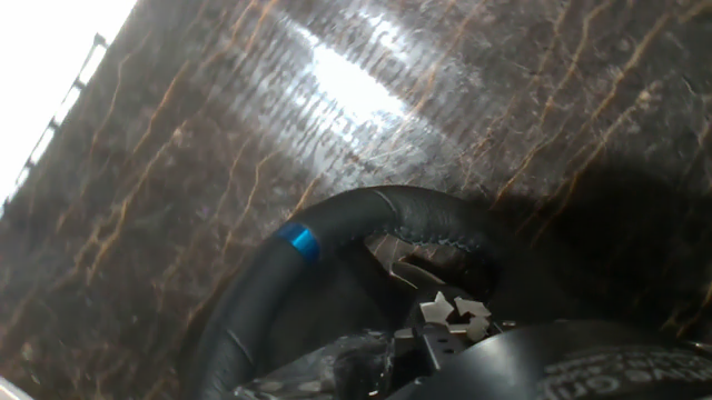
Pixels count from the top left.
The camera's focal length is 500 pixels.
1. Does the gap between the lens and the point at (104,353) exceed 29 centimetres? Answer yes or no.
yes
2. At what distance from the camera does the point at (85,341) appear?
47.6 centimetres
3. Camera distance of the point at (555,166)?
42.3 centimetres
4. Depth-wise, the point at (557,69) or the point at (566,311): which comes first?
the point at (566,311)
